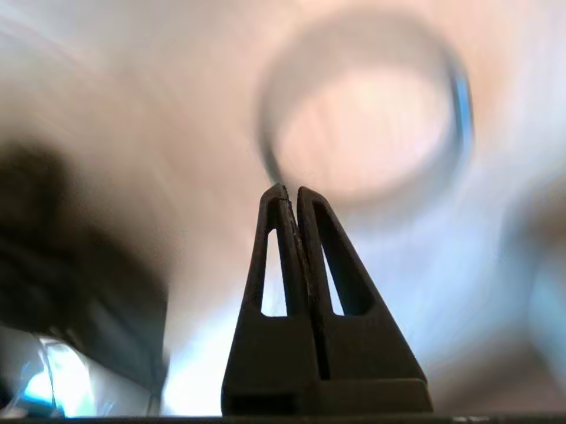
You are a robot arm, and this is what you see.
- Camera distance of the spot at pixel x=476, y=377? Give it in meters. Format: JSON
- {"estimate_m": 0.822}
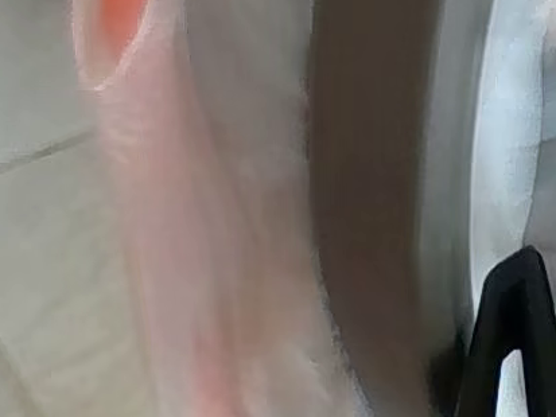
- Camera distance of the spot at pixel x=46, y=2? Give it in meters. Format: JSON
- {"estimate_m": 0.367}
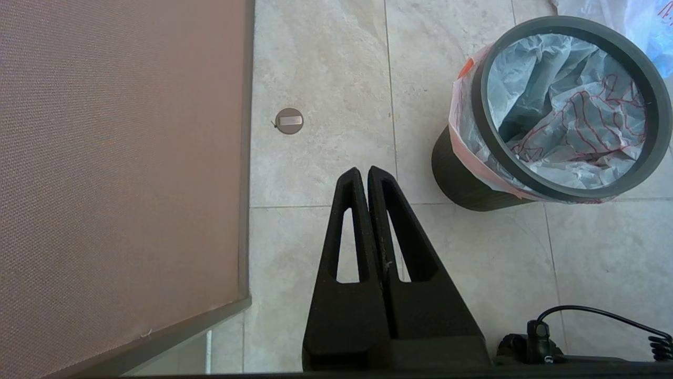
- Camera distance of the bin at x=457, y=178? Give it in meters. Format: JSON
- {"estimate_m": 0.595}
